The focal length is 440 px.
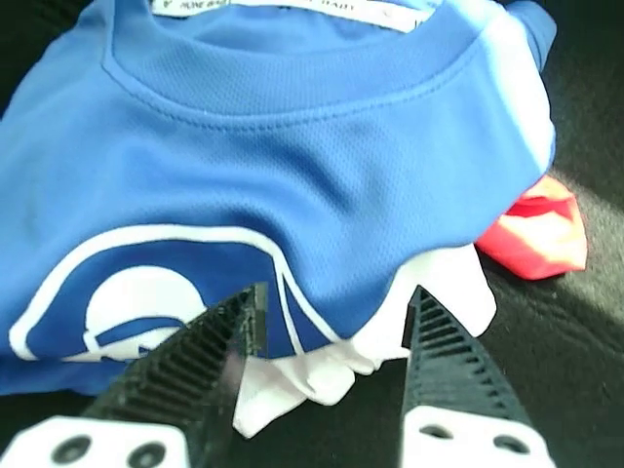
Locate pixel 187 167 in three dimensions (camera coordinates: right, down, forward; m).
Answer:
(-0.040, -0.021, 0.156)

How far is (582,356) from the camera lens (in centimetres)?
22.9

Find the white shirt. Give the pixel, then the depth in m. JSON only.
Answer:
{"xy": [322, 375], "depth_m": 0.208}

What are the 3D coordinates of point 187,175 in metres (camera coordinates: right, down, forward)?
(-0.039, -0.018, 0.154)

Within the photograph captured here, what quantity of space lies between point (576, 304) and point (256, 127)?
189mm

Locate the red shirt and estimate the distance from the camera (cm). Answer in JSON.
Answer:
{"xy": [536, 234], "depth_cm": 21.0}

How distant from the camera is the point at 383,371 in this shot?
0.236 meters

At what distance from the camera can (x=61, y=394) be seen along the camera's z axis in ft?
0.820

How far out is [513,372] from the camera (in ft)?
0.761

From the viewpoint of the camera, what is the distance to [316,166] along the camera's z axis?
150 millimetres

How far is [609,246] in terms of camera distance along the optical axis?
22.7 centimetres

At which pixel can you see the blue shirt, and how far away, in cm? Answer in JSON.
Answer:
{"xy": [243, 165], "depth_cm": 15.4}

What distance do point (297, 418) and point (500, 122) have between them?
0.178 meters

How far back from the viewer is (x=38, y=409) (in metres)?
0.253

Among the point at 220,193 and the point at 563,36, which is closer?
the point at 220,193

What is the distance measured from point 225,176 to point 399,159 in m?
0.059

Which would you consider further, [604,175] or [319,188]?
[604,175]

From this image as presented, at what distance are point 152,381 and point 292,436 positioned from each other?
17.5 centimetres

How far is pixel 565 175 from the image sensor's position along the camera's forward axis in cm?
22.8

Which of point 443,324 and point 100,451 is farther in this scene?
point 443,324
